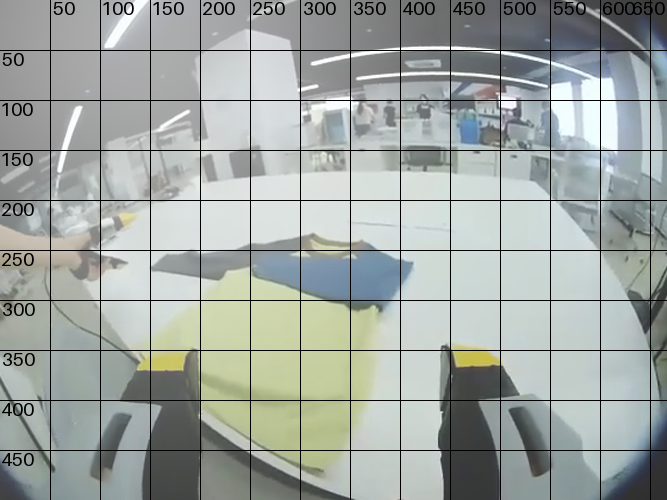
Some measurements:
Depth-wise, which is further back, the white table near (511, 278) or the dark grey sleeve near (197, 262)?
The dark grey sleeve.
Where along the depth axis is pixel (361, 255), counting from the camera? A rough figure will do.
505 mm.
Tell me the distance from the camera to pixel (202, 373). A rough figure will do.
270 mm.
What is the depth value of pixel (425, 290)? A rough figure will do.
393 mm.
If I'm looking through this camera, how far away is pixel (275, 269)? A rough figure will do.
496 mm.
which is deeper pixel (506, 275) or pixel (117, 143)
Pixel (117, 143).
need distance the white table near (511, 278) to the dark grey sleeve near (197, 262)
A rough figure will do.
703 mm.
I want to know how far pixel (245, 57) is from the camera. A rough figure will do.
2243 mm.
